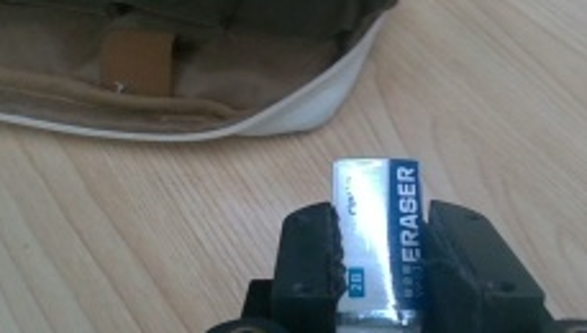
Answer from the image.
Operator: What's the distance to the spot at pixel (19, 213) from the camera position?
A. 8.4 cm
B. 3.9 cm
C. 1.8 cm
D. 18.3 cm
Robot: D. 18.3 cm
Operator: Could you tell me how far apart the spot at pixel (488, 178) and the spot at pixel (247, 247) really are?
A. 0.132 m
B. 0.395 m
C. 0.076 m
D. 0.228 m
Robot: C. 0.076 m
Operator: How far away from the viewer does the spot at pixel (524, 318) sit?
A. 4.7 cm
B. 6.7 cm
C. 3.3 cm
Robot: B. 6.7 cm
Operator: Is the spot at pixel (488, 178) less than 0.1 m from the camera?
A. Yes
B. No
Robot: B. No
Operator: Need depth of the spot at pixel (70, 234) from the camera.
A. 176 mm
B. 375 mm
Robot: A. 176 mm
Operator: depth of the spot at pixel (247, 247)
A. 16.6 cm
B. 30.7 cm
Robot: A. 16.6 cm
